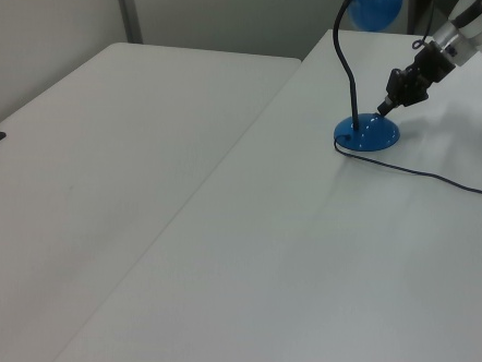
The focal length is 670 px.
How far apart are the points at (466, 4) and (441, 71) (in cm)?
18.3
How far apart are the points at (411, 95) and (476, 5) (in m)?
0.261
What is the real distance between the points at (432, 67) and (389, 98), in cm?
11.4
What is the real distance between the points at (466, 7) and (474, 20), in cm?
2.9
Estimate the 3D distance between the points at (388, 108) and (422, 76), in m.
0.096
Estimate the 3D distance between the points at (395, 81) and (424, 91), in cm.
10.1
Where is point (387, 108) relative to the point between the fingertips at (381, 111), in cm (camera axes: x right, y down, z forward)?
1.1, -0.4, -1.8
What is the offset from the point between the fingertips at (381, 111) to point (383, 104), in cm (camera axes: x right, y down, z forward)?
0.2, -1.4, -1.7
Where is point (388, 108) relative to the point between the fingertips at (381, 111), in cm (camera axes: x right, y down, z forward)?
1.4, -0.4, -1.7
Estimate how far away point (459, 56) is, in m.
1.323
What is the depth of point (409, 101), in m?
1.427
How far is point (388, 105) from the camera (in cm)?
141.8
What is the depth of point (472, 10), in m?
1.190
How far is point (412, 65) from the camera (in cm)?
136.2
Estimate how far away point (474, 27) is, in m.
1.208
